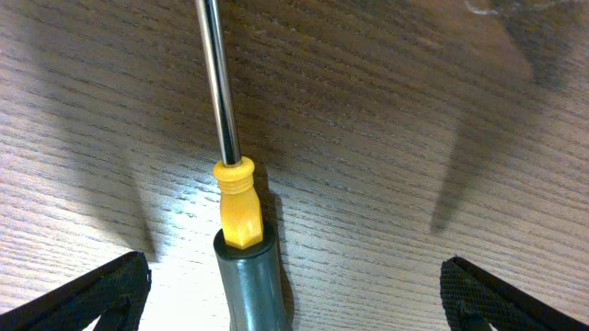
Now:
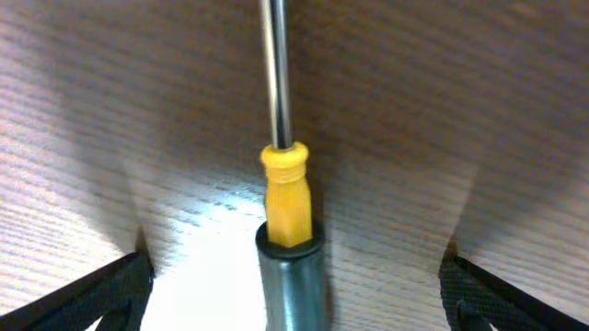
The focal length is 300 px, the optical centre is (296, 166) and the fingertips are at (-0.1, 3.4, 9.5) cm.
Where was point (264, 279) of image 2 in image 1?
[223, 278]
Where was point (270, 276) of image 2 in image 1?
[228, 275]
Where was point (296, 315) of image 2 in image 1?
[254, 309]
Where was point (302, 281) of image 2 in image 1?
[257, 278]
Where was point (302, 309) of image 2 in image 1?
[259, 303]
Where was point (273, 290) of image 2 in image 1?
[232, 287]
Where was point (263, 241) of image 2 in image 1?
[220, 245]
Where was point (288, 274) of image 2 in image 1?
[244, 272]
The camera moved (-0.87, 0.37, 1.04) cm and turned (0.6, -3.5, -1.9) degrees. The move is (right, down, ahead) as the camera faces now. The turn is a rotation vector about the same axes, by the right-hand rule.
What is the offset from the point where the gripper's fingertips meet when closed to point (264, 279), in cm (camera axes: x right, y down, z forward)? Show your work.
Same point in image 1: (223, 278)
Lens distortion: small
Corrected for the turn = (223, 278) rotated by (-0.6, 3.5, 1.9) degrees = (238, 278)
Disparity in x = 238 - 264 = -26 px
Pixels from centre = 238 - 296 = -58 px
Depth = (focal length * move right - pixels from centre * move ahead) / disparity = (300 * (-0.87) - (-58) * 1.04) / (-26) = (-261 - (-60.32)) / (-26) = -200.68 / (-26) = 7.7 cm
Right of the camera = (x - centre x) * depth / focal length = (264 - 296) * 7.7 / 300 = -0.8 cm
Down from the camera = (y - centre y) * depth / focal length = (279 - 166) * 7.7 / 300 = 2.9 cm
Offset = (right, down, depth) - fingertips = (-0.8, 2.9, 7.7) - (-0.1, 3.4, 9.5) = (-0.7, -0.5, -1.8) cm
Would the fingertips close on that exact spot? maybe
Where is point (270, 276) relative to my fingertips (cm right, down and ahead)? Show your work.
Same point in image 1: (228, 275)
Lens distortion: small
Corrected for the turn = (228, 275) rotated by (-0.6, 3.5, 1.9) degrees = (243, 275)
Disparity in x = 243 - 270 = -27 px
Pixels from centre = 243 - 296 = -53 px
Depth = (focal length * move right - pixels from centre * move ahead) / disparity = (300 * (-0.87) - (-53) * 1.04) / (-27) = (-261 - (-55.12)) / (-27) = -205.88 / (-27) = 7.6 cm
Right of the camera = (x - centre x) * depth / focal length = (270 - 296) * 7.6 / 300 = -0.7 cm
Down from the camera = (y - centre y) * depth / focal length = (276 - 166) * 7.6 / 300 = 2.8 cm
Offset = (right, down, depth) - fingertips = (-0.7, 2.8, 7.6) - (-0.1, 3.4, 9.5) = (-0.6, -0.6, -1.9) cm
Would the fingertips close on that exact spot? maybe
